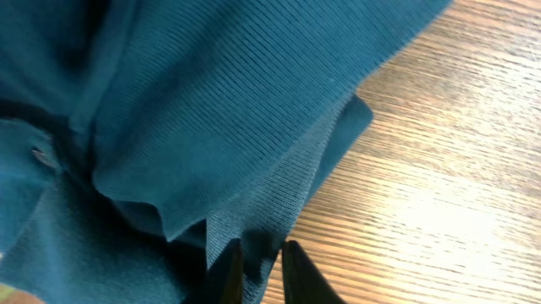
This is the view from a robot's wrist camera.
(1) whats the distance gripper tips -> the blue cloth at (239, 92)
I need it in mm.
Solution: 55 mm
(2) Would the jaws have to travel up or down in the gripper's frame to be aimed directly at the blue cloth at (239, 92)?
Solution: up
